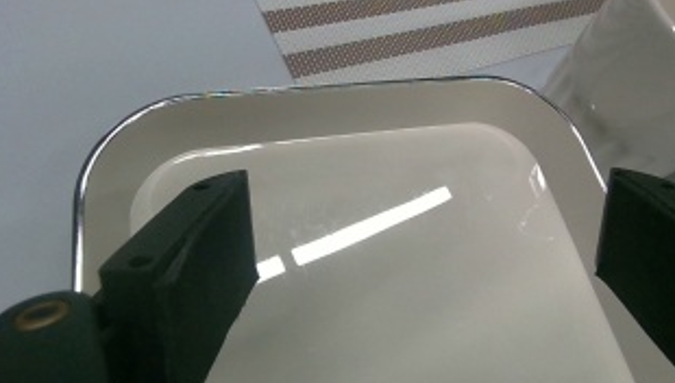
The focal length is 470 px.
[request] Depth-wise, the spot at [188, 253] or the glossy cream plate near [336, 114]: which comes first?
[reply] spot at [188, 253]
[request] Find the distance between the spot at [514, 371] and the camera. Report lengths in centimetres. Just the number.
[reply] 14.0
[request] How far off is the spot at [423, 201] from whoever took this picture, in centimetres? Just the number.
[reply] 15.8
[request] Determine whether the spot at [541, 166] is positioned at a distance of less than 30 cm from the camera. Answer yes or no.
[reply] Yes
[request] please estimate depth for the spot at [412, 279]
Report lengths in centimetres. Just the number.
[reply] 14.7
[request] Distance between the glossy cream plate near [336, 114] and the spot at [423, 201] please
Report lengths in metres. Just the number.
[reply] 0.041
